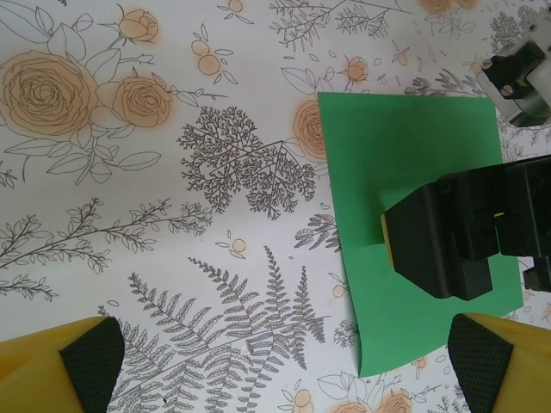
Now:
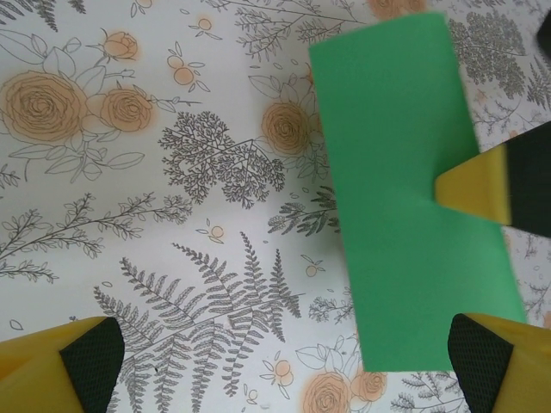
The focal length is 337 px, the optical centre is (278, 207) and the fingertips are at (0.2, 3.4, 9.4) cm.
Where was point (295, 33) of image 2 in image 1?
[335, 20]
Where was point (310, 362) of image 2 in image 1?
[332, 392]
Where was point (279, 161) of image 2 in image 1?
[310, 166]
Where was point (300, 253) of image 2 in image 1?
[328, 271]
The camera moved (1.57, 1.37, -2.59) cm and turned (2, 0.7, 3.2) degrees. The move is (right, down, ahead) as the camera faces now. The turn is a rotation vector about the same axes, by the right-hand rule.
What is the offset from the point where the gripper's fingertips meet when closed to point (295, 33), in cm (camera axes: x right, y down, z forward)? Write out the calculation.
Match in image 1: (335, 20)
Lens distortion: small
Corrected for the turn = (335, 20) rotated by (-2, -0.7, -3.2) degrees = (320, 33)
Disparity in x = 320 − 295 = 25 px
Pixels from centre = 320 − 278 = 42 px
Depth = (focal length × move right − pixels from centre × move ahead) ÷ disparity = (337 × 1.57 − 42 × (-2.59)) ÷ 25 = (529.09 − (-108.78)) ÷ 25 = 637.87 ÷ 25 = 25.5 cm
Right of the camera = (x − centre x) × depth ÷ focal length = (295 − 278) × 25.5 ÷ 337 = 1.3 cm
Down from the camera = (y − centre y) × depth ÷ focal length = (33 − 207) × 25.5 ÷ 337 = -13.2 cm
From the fingertips = (right, down, depth) − fingertips = (1.3, -13.2, 25.5) − (0.2, 3.4, 9.4) = (1.1, -16.6, 16.1) cm
If I closed now, would that point be between the fingertips? no
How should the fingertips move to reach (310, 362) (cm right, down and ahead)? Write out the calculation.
Match in image 1: (332, 392)
Lens distortion: small
Corrected for the turn = (332, 392) rotated by (-2, -0.7, -3.2) degrees = (340, 404)
Disparity in y = 404 − 362 = 42 px
Pixels from centre = 404 − 207 = 197 px
Depth = (focal length × move down − pixels from centre × move ahead) ÷ disparity = (337 × 1.37 − 197 × (-2.59)) ÷ 42 = (461.69 − (-510.23)) ÷ 42 = 971.92 ÷ 42 = 23.1 cm
Right of the camera ≈ 2.2 cm
Down from the camera ≈ 10.8 cm
From the fingertips = (right, down, depth) − fingertips = (2.2, 10.8, 23.1) − (0.2, 3.4, 9.4) = (2.0, 7.4, 13.7) cm
If I closed now, would that point be between the fingertips? no
